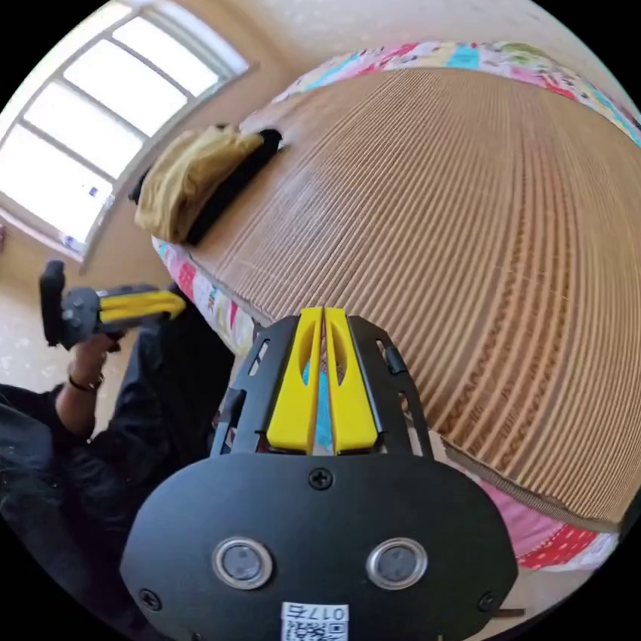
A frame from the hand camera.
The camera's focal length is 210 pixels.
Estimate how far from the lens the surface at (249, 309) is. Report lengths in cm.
15.7

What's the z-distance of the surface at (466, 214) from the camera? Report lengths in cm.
10.2

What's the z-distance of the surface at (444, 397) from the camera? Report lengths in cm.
8.9

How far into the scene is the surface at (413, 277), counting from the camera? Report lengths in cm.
10.7

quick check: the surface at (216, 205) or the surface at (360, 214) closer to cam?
surface at (360, 214)

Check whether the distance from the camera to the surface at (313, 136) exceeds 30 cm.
no

